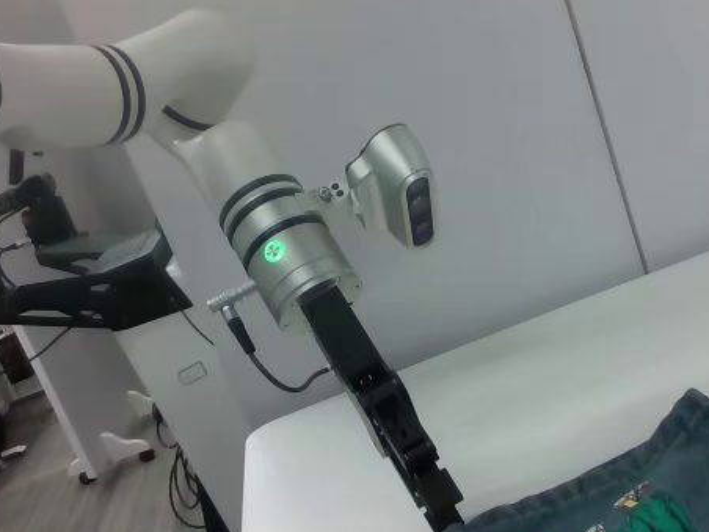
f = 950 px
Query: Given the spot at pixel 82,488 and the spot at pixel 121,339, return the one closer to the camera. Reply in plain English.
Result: The spot at pixel 121,339 sits closer.
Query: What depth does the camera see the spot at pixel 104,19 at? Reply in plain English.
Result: Estimated at 0.764 m.
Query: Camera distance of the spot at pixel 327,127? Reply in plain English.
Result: It's roughly 0.797 m from the lens.
